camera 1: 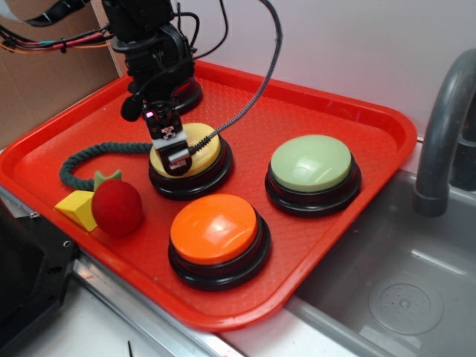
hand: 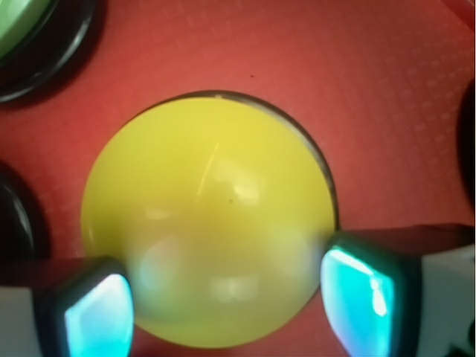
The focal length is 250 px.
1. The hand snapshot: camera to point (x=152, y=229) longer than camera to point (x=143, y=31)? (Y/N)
N
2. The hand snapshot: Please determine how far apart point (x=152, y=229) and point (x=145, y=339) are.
6.1 centimetres
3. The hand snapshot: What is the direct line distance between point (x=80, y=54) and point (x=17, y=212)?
6.9 centimetres
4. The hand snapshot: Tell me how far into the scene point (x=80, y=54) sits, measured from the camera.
9.8 centimetres
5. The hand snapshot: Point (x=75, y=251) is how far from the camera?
9.7 centimetres
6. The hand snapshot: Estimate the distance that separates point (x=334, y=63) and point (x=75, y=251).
13.5 centimetres
